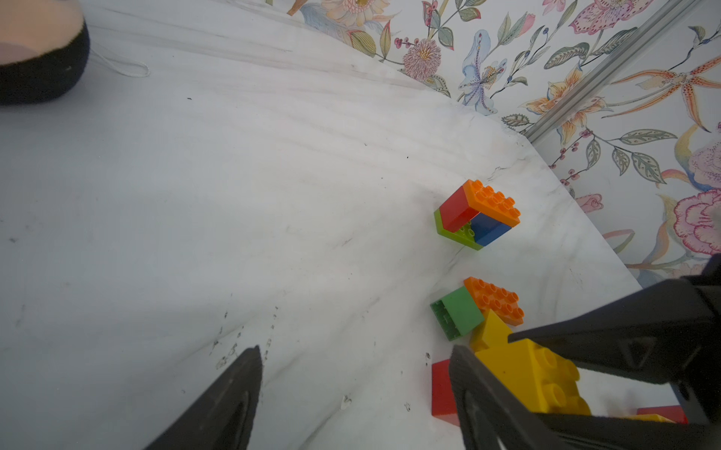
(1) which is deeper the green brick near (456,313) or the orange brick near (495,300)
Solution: the orange brick
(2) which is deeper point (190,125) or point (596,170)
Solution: point (596,170)
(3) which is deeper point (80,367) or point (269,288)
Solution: point (269,288)
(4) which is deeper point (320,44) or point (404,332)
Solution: point (320,44)
